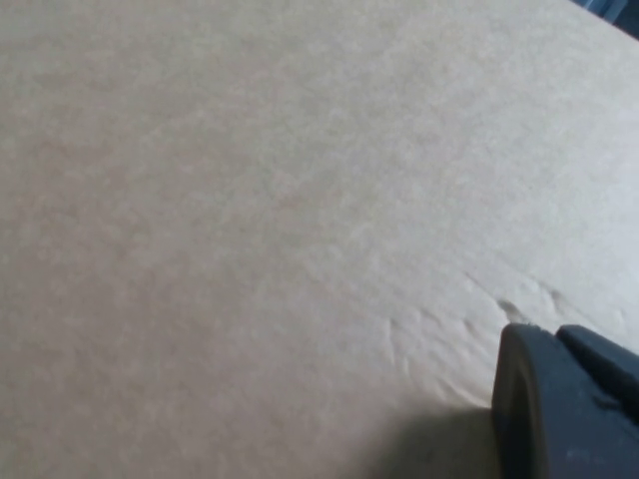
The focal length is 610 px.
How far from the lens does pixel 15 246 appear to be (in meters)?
0.09

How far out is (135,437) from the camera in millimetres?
77

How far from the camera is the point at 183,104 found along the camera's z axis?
12.1cm

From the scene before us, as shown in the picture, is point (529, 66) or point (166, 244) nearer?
point (166, 244)

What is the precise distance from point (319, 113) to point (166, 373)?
0.229ft

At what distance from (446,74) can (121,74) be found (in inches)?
3.14

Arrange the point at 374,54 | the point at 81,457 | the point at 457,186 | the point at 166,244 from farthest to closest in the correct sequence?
1. the point at 374,54
2. the point at 457,186
3. the point at 166,244
4. the point at 81,457

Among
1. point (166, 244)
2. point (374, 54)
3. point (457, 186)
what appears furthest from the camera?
point (374, 54)

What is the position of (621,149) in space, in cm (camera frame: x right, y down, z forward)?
(7.5, -2.4, 15.4)

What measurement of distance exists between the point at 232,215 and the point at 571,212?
0.246 ft

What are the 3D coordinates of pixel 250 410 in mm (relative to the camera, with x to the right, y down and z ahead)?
(-10, 23, 83)

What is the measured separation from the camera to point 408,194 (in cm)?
12.2

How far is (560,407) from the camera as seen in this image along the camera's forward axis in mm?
76

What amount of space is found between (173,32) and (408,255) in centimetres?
7.4

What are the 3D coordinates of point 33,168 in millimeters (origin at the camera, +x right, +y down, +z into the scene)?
(-48, -13, 101)

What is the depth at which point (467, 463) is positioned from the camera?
0.09m

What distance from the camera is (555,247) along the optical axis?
0.12 meters

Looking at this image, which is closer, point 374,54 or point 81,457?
point 81,457

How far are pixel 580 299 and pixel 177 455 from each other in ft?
0.26

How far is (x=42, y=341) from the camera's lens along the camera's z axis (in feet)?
0.27

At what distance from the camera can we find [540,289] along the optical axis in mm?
115

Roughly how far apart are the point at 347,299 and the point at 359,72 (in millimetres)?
68

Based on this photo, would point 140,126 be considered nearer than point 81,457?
No
